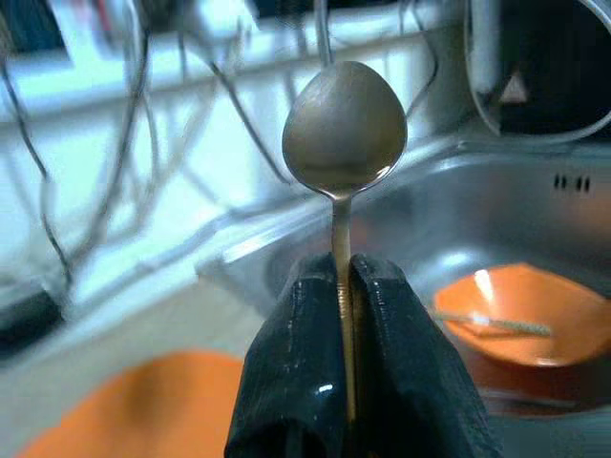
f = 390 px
Input: In this image, is pixel (326, 270) over 20 centimetres away from the camera?
Output: No
Input: Between pixel (2, 98) and pixel (189, 21), how far is it?
Output: 19.1 centimetres
Input: how far between pixel (110, 53) and pixel (326, 270)
Output: roughly 40.6 centimetres
